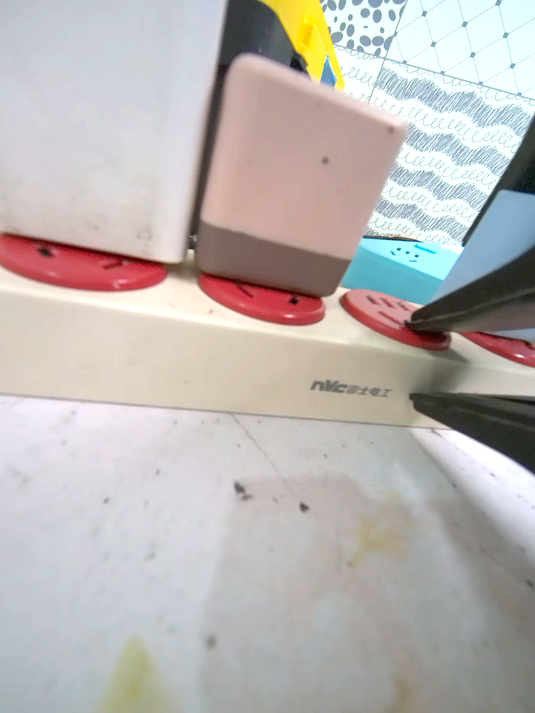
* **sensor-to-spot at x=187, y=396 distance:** 7.9 cm
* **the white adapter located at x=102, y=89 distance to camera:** 5.6 cm
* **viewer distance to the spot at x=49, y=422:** 6.7 cm
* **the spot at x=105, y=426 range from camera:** 7.0 cm
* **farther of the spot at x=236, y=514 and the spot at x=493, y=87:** the spot at x=493, y=87
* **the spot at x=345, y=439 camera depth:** 9.0 cm
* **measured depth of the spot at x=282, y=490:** 6.9 cm
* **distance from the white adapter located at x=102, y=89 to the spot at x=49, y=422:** 6.8 cm
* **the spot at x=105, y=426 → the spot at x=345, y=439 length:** 6.2 cm
